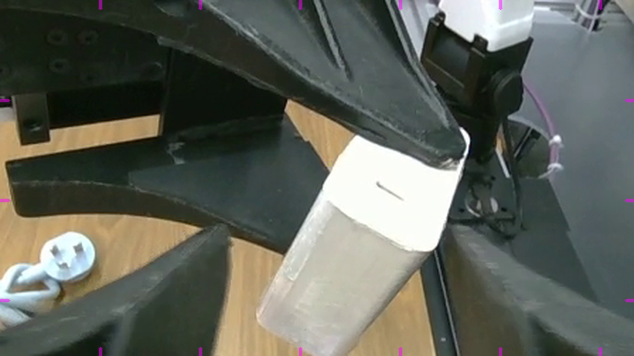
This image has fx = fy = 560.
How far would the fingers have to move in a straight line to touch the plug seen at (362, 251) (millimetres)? 26
